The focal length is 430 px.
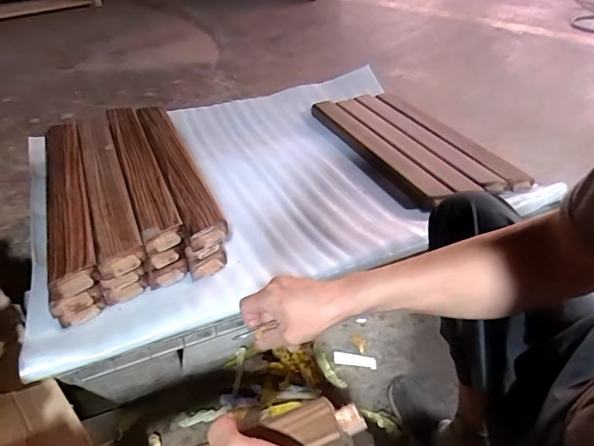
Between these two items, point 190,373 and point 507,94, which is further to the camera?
point 507,94

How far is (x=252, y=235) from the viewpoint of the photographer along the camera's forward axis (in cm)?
99.7

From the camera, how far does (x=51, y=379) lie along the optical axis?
2.312 feet

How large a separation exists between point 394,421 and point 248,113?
111.7 cm

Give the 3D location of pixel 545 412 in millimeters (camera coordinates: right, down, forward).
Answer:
(251, 191, 435)

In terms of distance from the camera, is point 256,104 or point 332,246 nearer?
point 332,246

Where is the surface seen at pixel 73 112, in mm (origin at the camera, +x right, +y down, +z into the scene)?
(-1091, -541, 2106)

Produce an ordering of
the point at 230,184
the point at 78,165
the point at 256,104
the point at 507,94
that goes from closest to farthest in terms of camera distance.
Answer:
the point at 78,165 → the point at 230,184 → the point at 256,104 → the point at 507,94

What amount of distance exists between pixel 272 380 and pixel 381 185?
1.940ft

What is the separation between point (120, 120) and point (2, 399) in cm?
80.7

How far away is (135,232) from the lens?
82.8 cm

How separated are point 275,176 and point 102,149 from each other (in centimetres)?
46.5

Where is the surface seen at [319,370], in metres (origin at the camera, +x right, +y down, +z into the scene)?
(0.046, 0.307, 0.898)

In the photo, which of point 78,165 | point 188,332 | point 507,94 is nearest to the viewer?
point 188,332

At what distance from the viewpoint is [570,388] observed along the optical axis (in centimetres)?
44.5

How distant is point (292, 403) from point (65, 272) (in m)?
0.482

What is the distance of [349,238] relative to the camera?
998 mm

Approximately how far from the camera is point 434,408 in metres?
0.778

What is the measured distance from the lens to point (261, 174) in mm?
1236

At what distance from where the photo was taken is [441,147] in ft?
4.411

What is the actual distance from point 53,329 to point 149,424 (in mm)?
252

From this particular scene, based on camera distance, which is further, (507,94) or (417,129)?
(507,94)

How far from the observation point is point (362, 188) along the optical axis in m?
1.189
